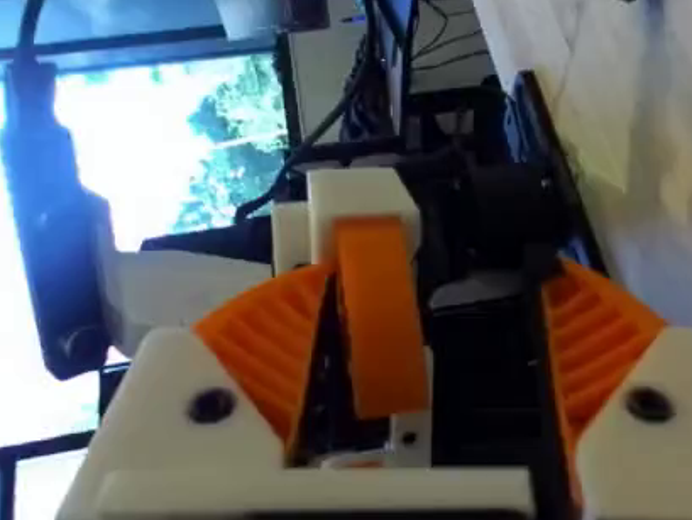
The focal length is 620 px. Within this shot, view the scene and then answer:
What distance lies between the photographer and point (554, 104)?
0.415 meters

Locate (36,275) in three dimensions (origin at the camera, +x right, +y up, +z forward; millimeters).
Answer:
(-141, -7, 302)

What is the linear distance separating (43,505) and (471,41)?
9.079ft

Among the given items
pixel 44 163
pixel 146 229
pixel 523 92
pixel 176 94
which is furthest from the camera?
pixel 176 94

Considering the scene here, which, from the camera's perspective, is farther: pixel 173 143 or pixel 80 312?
pixel 173 143

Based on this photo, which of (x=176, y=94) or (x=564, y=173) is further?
(x=176, y=94)

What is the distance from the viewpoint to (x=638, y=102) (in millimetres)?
301

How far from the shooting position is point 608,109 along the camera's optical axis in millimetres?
335

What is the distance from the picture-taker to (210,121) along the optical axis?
3615 mm

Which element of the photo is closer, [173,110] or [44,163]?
[44,163]

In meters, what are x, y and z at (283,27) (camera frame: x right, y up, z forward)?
(-0.230, 0.866, 2.312)

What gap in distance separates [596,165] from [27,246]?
307 millimetres

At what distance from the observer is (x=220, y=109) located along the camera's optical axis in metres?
3.637

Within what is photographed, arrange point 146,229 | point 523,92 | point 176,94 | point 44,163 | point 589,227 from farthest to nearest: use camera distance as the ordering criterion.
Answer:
point 176,94 → point 146,229 → point 523,92 → point 589,227 → point 44,163

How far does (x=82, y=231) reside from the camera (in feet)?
1.024

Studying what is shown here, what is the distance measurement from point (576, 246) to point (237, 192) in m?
3.183

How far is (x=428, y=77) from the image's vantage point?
2.830 meters

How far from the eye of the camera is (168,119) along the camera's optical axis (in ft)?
11.864

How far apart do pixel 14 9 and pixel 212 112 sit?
4.246ft

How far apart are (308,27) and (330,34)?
104.8 centimetres

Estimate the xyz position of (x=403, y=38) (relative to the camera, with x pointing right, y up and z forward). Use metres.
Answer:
(0.097, 0.375, 1.025)

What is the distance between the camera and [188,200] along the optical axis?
11.355ft

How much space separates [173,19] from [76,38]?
1.823 ft
